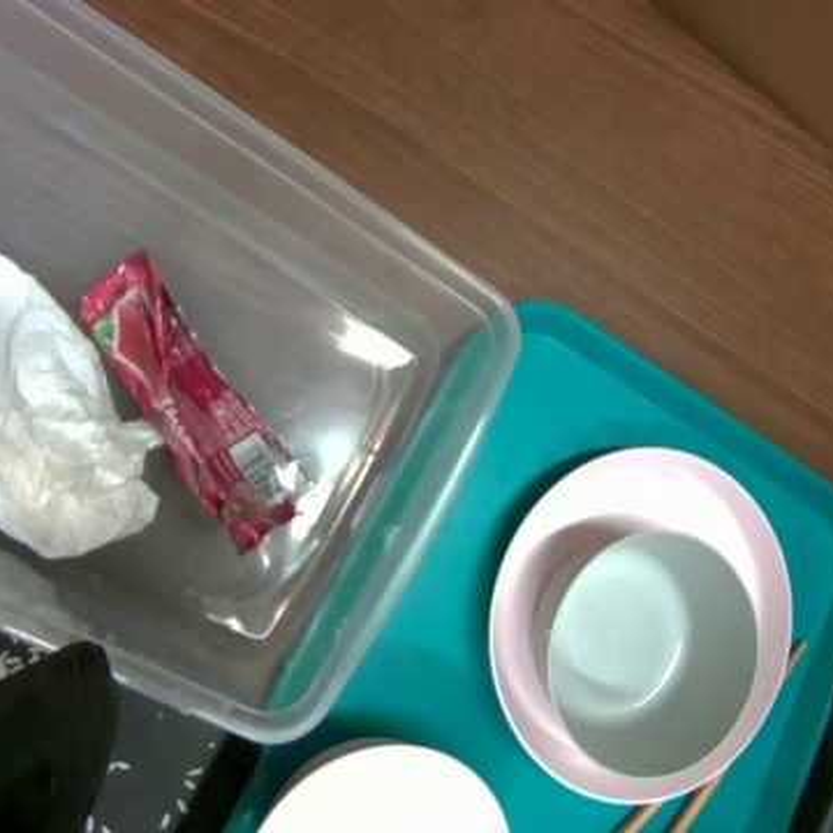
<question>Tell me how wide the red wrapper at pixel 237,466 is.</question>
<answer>3.4 centimeters</answer>
